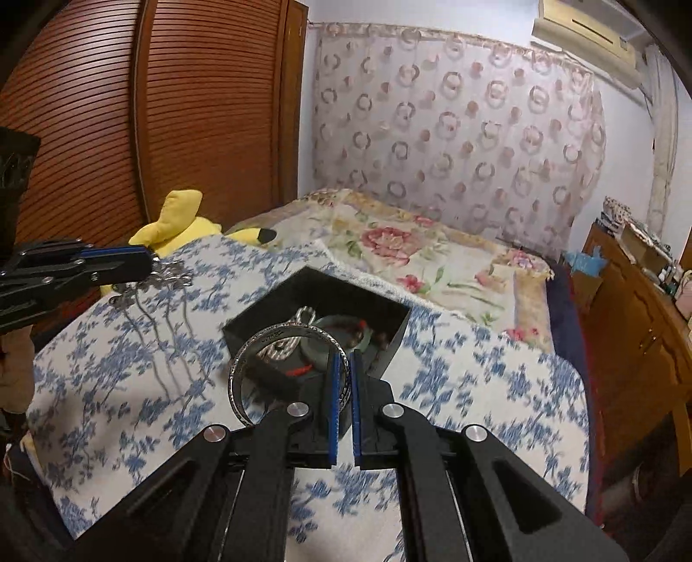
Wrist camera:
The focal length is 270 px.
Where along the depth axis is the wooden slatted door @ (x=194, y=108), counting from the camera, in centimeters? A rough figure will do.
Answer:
68 centimeters
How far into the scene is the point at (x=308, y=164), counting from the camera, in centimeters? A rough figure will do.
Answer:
217 centimeters
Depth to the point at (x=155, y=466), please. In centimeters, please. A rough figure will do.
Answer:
15 centimeters
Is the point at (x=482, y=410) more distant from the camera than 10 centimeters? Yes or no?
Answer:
yes
